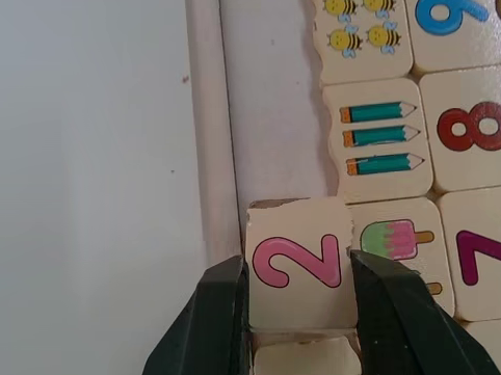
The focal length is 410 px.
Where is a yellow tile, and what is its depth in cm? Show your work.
Position in the image: (377, 143)
Endpoints: (372, 82), (384, 198)
Size in pixels = √((384 − 372)² + (198 − 82)²) = 117 px
Actual size ≈ 3.4 cm
Distance = focal length × actual size ÷ size in pixels = 410 × 3.4 ÷ 117 = 11.9 cm
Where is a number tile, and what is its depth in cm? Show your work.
Position in the image: (298, 240)
Endpoints: (296, 200), (303, 330)
Size in pixels = √((303 − 296)² + (330 − 200)²) = 130 px
Actual size ≈ 3.1 cm
Distance = focal length × actual size ÷ size in pixels = 410 × 3.1 ÷ 130 = 9.8 cm
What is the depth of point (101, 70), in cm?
12.6
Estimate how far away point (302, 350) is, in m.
0.11
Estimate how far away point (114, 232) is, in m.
0.12
